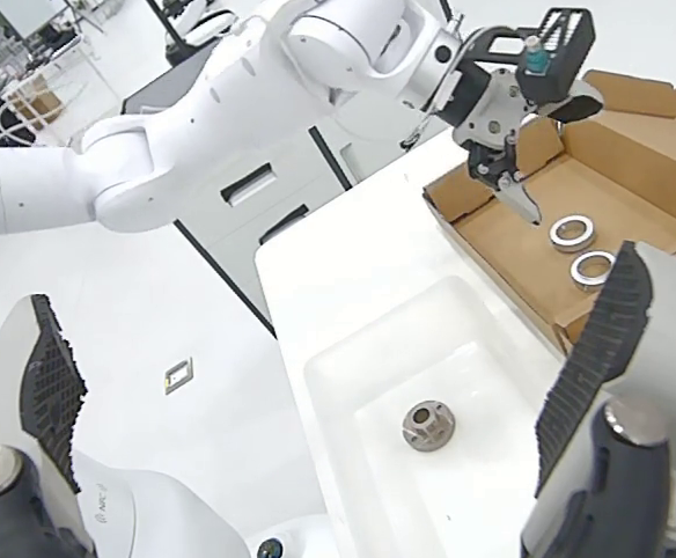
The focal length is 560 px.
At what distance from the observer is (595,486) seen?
7.1 centimetres

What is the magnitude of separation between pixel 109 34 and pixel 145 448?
408.4 centimetres

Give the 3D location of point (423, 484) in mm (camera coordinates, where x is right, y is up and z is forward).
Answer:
(79, -204, 553)

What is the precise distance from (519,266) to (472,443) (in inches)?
9.26

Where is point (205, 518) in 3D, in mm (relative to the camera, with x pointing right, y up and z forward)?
(-140, -244, 574)

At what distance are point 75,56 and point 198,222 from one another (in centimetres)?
415.4

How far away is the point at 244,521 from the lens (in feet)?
4.91

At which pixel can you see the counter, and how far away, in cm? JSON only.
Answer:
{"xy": [295, 263], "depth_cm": 96.8}

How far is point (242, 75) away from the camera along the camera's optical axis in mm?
499

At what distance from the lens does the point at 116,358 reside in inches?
95.35

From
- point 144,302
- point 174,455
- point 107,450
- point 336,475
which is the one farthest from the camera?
point 144,302

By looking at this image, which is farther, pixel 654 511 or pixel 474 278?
pixel 474 278

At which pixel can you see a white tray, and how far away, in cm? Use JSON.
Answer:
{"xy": [372, 366], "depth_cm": 63.9}

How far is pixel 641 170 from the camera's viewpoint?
2.129 ft

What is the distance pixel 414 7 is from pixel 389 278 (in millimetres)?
395

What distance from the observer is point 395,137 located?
1.25 meters

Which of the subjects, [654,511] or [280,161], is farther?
[280,161]

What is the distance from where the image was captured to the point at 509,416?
0.56 metres

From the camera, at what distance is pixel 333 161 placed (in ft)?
4.15
